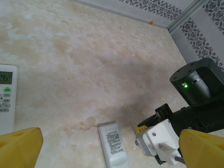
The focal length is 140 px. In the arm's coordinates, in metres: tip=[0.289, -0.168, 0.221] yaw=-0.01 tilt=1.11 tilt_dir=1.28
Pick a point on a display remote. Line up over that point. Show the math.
Display remote: pixel (6, 98)
Going straight down, the gripper lands at: (53, 159)
Offset right in the image ~ -0.102 m
Offset up in the image ~ 0.088 m
Image right, in the arm's axes = (cos(yaw), sin(yaw)) = (cos(-0.01), sin(-0.01)) = (1.000, -0.010)
Image up, in the arm's axes = (-sin(yaw), cos(yaw)) = (0.010, 1.000)
Move = offset right * image right + offset up * image up = -0.102 * (1.000, -0.010) + 0.088 * (0.010, 1.000) = (-0.101, 0.089) m
New position = tip + move = (0.289, -0.168) + (-0.101, 0.089) = (0.188, -0.079) m
Length of the move = sqrt((-0.101)**2 + 0.089**2) = 0.135 m
Already lined up (within 0.02 m)? 0.135 >= 0.02, so no
